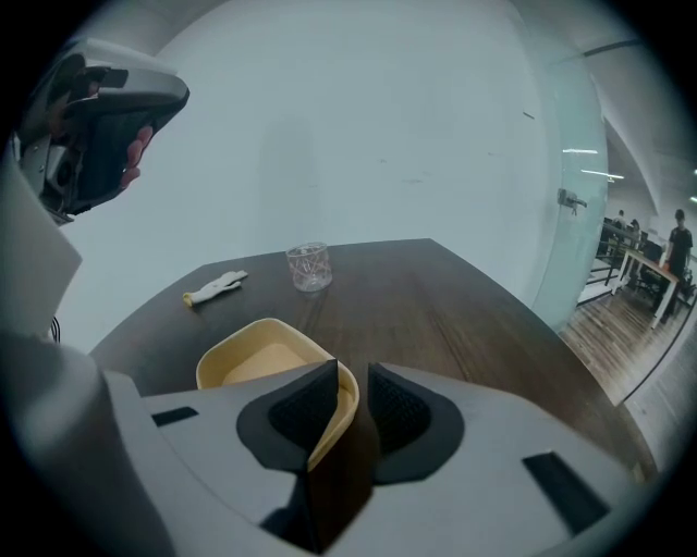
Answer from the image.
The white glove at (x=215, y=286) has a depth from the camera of 42.6 cm.
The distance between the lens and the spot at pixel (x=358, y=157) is 55.8 cm.
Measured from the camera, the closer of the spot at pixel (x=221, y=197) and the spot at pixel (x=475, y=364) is the spot at pixel (x=475, y=364).
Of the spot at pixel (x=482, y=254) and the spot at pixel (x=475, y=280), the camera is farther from the spot at pixel (x=482, y=254).
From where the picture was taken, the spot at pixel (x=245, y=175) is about 58.2 cm away.
